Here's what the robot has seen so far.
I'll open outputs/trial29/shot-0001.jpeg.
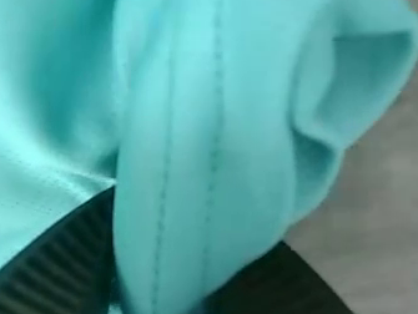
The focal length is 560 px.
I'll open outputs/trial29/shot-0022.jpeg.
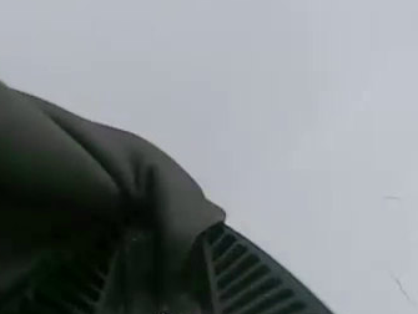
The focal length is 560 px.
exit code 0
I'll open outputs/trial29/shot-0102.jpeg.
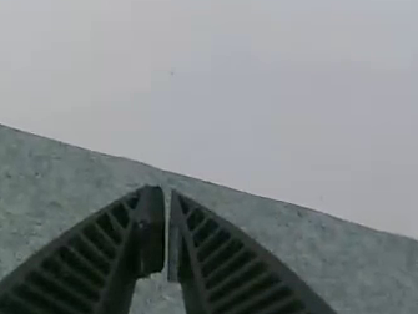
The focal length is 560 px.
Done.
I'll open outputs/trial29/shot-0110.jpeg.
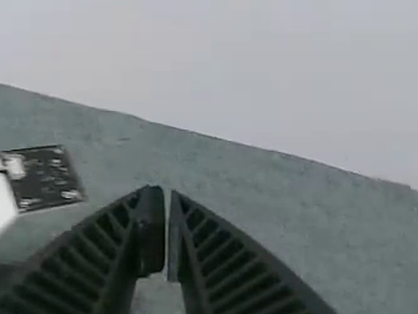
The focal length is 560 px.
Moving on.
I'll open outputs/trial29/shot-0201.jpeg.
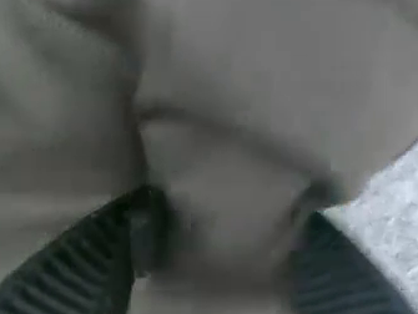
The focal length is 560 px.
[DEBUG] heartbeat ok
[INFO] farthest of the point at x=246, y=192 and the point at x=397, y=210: The point at x=397, y=210
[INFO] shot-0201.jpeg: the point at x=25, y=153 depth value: 5.1 inches
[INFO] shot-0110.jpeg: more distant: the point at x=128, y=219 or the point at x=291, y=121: The point at x=291, y=121
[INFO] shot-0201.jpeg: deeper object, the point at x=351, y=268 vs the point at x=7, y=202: The point at x=7, y=202
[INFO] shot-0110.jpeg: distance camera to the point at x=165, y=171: 23.4 inches
